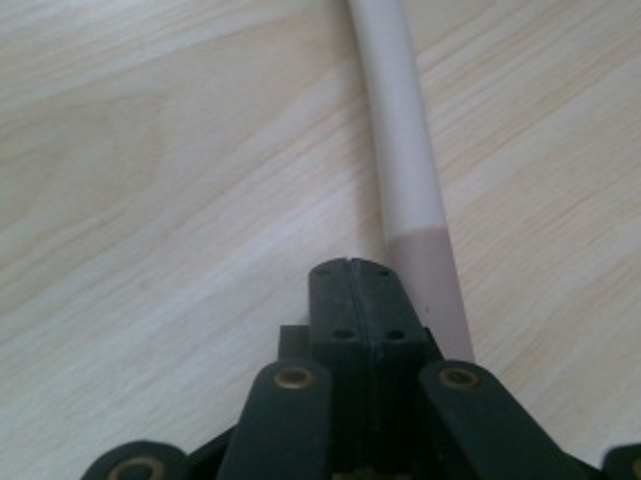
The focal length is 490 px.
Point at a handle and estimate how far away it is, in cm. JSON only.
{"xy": [404, 169], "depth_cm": 10.6}
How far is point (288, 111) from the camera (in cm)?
13.8
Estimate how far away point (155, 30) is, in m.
0.143
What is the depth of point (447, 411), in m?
0.064
